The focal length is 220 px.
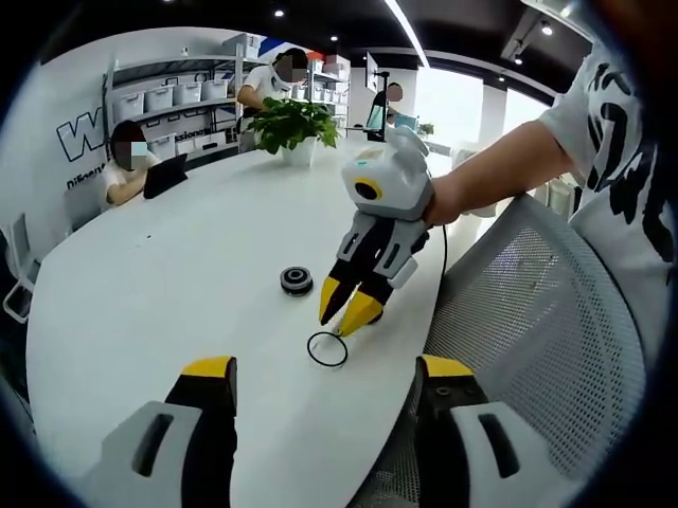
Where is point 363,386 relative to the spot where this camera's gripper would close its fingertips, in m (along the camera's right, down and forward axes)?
(0.025, 0.069, 0.080)

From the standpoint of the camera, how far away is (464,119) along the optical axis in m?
3.799

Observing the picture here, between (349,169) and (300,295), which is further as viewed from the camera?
(300,295)

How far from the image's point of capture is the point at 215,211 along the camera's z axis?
50.6 cm

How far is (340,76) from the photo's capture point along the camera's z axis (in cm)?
331.9

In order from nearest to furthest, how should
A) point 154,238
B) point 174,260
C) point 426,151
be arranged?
1. point 426,151
2. point 174,260
3. point 154,238

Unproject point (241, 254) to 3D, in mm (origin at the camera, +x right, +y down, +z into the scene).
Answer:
(-161, -6, 362)

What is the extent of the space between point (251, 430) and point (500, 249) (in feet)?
1.182

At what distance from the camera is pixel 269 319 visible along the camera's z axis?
258mm

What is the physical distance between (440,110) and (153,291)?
18.906 feet

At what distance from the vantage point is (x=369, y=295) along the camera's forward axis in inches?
7.77

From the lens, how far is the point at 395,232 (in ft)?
0.685

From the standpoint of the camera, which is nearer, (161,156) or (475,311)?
(475,311)

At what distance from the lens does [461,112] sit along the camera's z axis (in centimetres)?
375.5

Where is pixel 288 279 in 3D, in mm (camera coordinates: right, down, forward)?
(-60, 28, 288)

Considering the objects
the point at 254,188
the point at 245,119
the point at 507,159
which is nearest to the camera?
the point at 507,159

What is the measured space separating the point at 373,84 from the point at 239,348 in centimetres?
225.9

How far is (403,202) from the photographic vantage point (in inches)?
7.37

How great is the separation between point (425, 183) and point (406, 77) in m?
5.897

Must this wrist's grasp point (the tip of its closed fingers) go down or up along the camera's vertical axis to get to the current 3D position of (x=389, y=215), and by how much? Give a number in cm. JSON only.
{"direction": "up", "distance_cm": 10.2}

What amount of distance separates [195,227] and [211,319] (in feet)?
0.958

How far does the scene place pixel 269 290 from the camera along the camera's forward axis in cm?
29.7

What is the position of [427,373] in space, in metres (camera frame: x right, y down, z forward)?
(0.042, 0.052, 0.086)

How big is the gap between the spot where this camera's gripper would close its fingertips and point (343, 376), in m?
0.108

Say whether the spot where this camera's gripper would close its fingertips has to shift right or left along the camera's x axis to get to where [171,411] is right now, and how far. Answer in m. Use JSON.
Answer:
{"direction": "left", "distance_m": 0.059}

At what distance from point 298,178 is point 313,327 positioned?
595 mm

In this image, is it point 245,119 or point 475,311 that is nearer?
point 475,311
